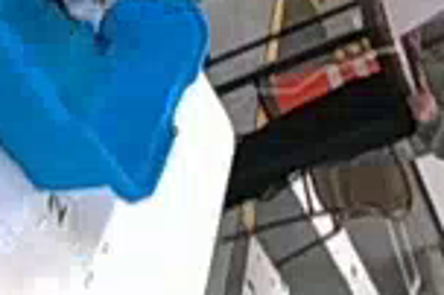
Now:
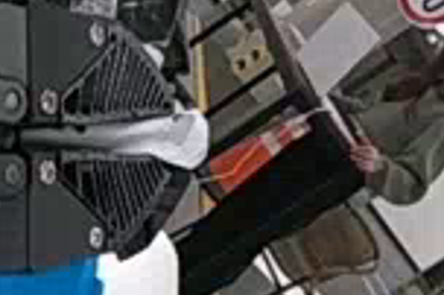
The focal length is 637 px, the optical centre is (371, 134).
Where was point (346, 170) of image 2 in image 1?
[400, 114]
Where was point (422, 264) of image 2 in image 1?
out of view
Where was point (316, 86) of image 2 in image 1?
[393, 26]
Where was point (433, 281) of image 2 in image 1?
out of view
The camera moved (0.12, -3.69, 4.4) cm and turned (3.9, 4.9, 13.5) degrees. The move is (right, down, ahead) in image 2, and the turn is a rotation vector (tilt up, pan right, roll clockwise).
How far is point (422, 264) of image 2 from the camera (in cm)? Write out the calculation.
In image 1: out of view, so can't triangulate
Estimated depth ≈ 747.1 cm
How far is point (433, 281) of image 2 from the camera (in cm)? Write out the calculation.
In image 1: out of view, so can't triangulate
Estimated depth ≈ 742.3 cm
